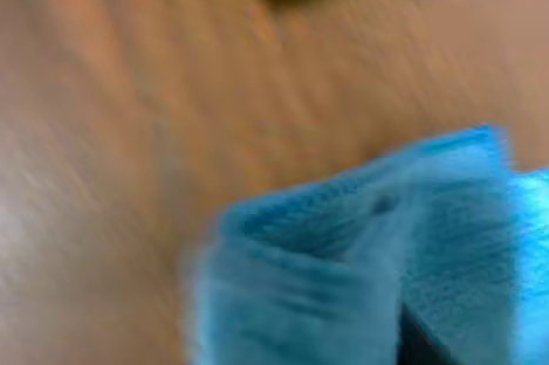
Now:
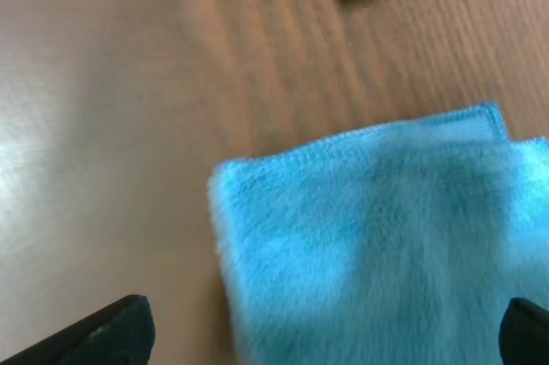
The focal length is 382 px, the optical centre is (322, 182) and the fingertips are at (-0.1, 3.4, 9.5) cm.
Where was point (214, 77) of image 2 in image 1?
[98, 100]
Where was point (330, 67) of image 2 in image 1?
[262, 85]
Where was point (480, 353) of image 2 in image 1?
out of view
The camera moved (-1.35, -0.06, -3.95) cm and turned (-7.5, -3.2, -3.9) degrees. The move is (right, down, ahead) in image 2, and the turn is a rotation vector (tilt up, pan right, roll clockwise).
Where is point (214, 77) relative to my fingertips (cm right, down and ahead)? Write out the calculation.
In image 1: (98, 100)
Lens distortion: small
Without the rotation = (98, 100) rotated by (7.5, 3.2, 3.9) degrees = (125, 35)
Shift in x = 125 - 214 = -89 px
Pixels from centre = 125 - 322 = -197 px
Depth = (focal length × move right - pixels from centre × move ahead) / shift = (382 × (-1.35) - (-197) × (-3.95)) / (-89) = (-515.7 - 778.15) / (-89) = -1293.85 / (-89) = 14.5 cm
Right of the camera = (x - centre x) × depth / focal length = (214 - 322) × 14.5 / 382 = -4.1 cm
Down from the camera = (y - centre y) × depth / focal length = (77 - 182) × 14.5 / 382 = -4.0 cm
From the fingertips = (right, down, depth) - fingertips = (-4.1, -4.0, 14.5) - (-0.1, 3.4, 9.5) = (-4.0, -7.4, 5.0) cm
Would closing now pinch that exact spot? no
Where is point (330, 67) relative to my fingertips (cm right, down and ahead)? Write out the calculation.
In image 1: (262, 85)
Lens distortion: small
Without the rotation = (262, 85) rotated by (7.5, 3.2, 3.9) degrees = (290, 27)
Shift in x = 290 - 330 = -40 px
Pixels from centre = 290 - 322 = -32 px
Depth = (focal length × move right - pixels from centre × move ahead) / shift = (382 × (-1.35) - (-32) × (-3.95)) / (-40) = (-515.7 - 126.4) / (-40) = -642.1 / (-40) = 16.1 cm
Right of the camera = (x - centre x) × depth / focal length = (330 - 322) × 16.1 / 382 = 0.3 cm
Down from the camera = (y - centre y) × depth / focal length = (67 - 182) × 16.1 / 382 = -4.8 cm
From the fingertips = (right, down, depth) - fingertips = (0.3, -4.8, 16.1) - (-0.1, 3.4, 9.5) = (0.4, -8.2, 6.6) cm
Would closing now pinch that exact spot? no
